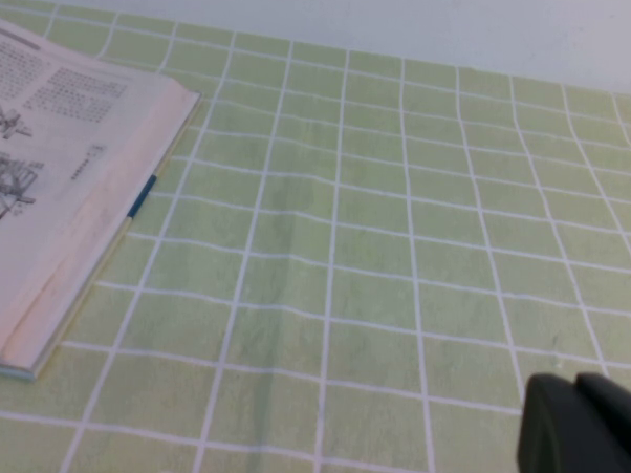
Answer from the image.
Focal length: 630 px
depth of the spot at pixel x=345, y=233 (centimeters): 37.7
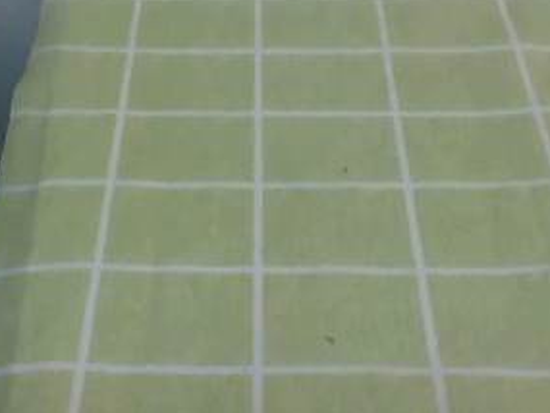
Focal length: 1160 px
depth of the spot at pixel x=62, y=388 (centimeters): 33.7
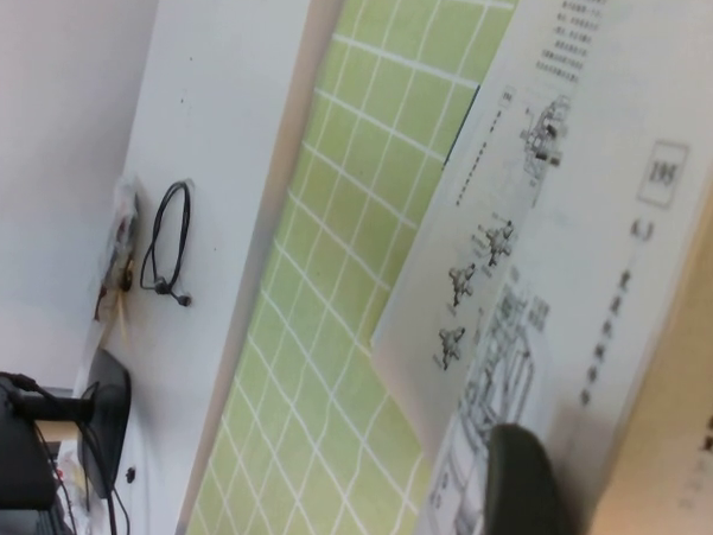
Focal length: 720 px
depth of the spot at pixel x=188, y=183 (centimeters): 80.6
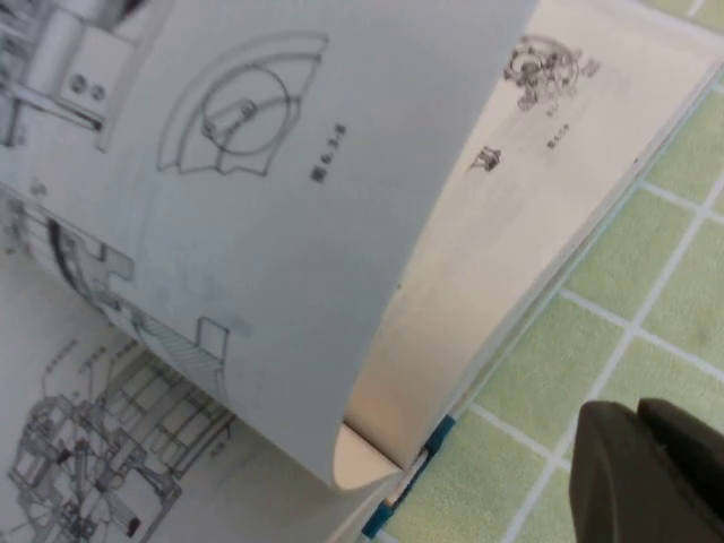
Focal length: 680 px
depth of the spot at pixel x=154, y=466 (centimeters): 22.2
